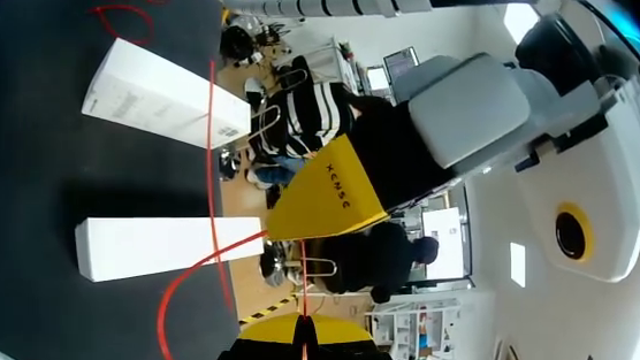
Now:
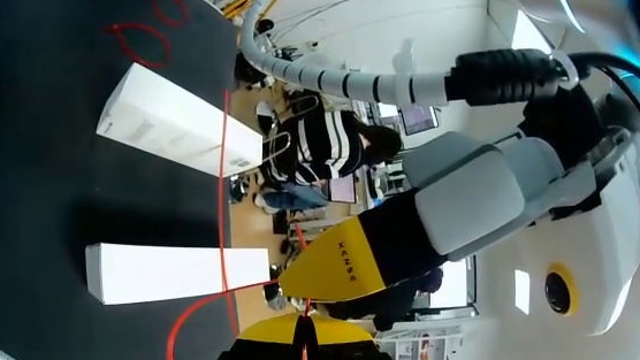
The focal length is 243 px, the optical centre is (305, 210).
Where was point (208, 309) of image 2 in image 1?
[202, 283]
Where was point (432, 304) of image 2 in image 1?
[428, 276]
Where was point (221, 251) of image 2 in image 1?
[212, 220]
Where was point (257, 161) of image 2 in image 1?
[245, 129]
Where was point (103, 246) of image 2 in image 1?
[89, 220]
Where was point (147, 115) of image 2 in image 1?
[131, 87]
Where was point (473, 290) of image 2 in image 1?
[469, 262]
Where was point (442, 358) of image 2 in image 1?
[440, 330]
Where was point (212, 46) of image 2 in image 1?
[196, 22]
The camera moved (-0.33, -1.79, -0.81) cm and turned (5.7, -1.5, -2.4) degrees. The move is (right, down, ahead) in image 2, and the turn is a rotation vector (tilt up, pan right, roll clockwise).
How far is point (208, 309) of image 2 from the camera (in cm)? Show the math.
In image 1: (202, 283)
Lens distortion: too large to triangulate
Estimated depth ≈ 39.7 cm
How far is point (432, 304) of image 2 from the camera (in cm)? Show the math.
In image 1: (428, 276)
Lens distortion: too large to triangulate
Estimated depth ≈ 179.3 cm
